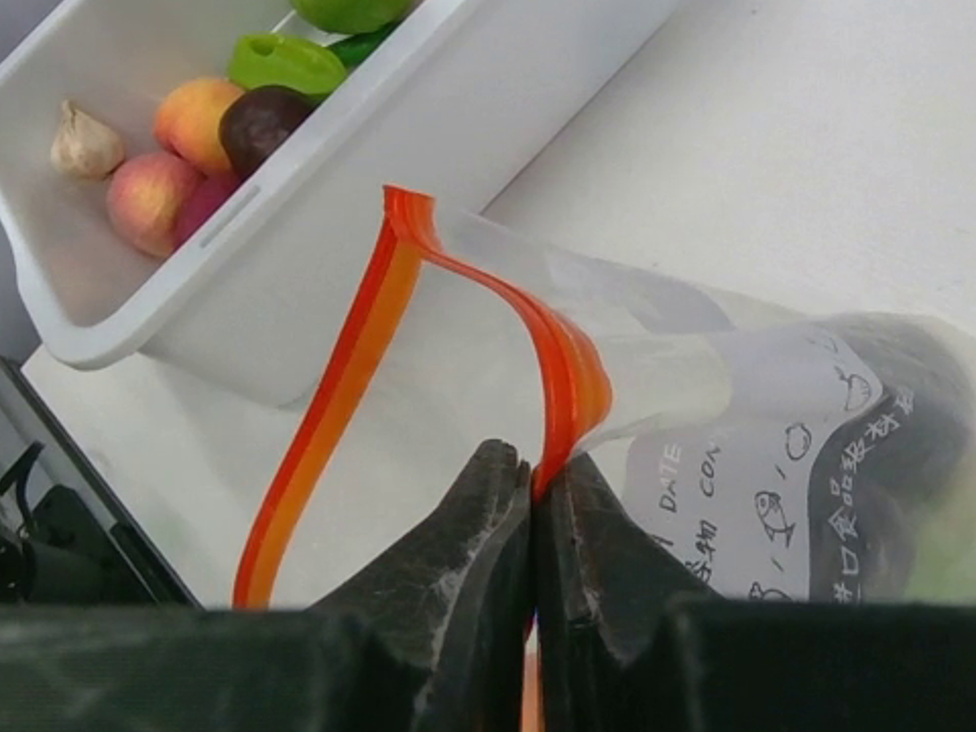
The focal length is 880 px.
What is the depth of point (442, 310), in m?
0.515
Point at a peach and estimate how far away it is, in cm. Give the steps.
Location: (186, 120)
Edges: (190, 161), (203, 78)
Size in the image = sqrt((203 - 190)**2 + (161 - 78)**2) = 84 px
Real size ~ 5.9 cm
Depth = focal length * real size / size in the image = 880 * 5.9 / 84 = 61.8 cm
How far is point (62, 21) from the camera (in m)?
0.560
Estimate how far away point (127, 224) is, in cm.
58.3
